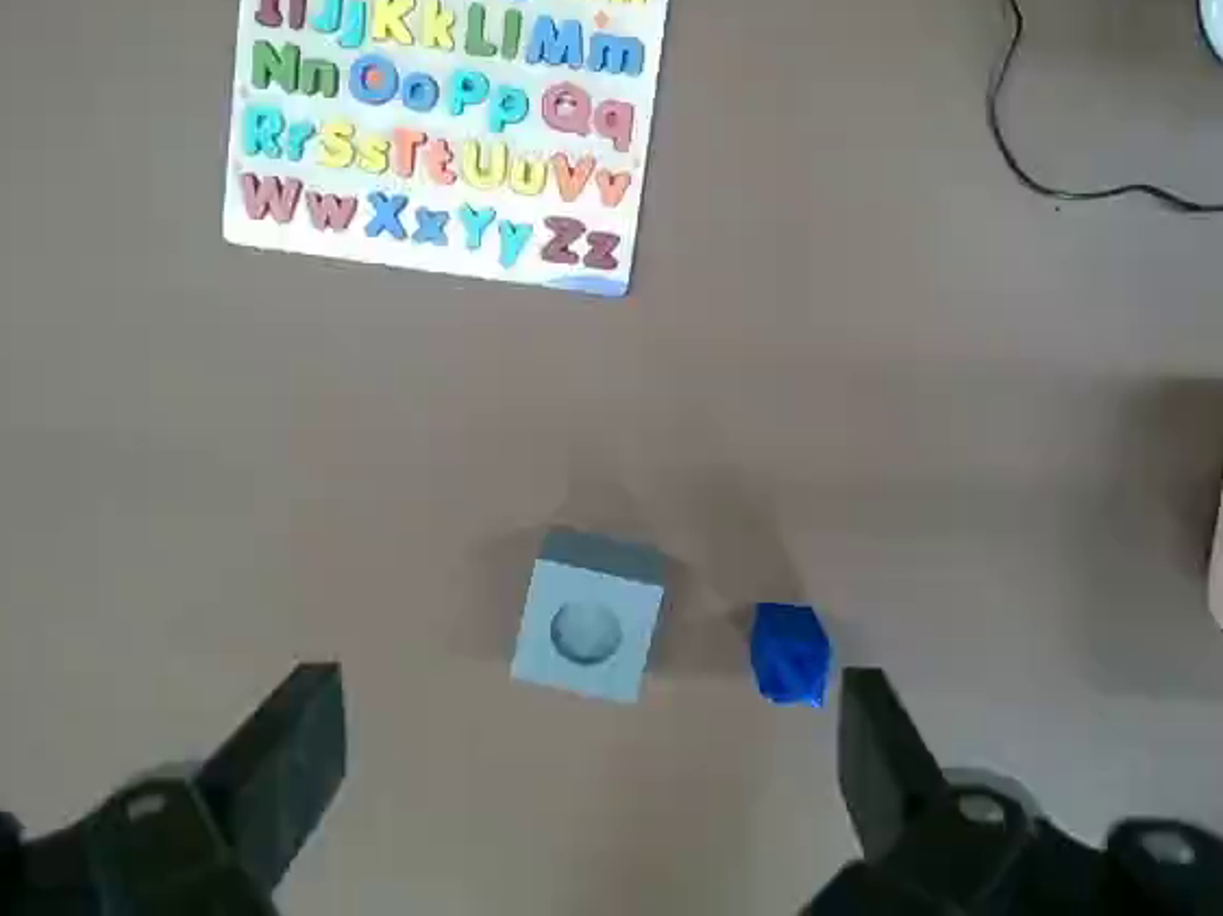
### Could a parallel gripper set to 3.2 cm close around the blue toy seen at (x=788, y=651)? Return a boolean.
False

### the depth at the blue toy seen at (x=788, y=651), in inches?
The camera is 23.2 in from the blue toy seen at (x=788, y=651).

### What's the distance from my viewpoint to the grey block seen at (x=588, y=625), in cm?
I'd estimate 59.6 cm.

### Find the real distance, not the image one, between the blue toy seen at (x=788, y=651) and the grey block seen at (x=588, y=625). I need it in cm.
My estimate is 14.1 cm.

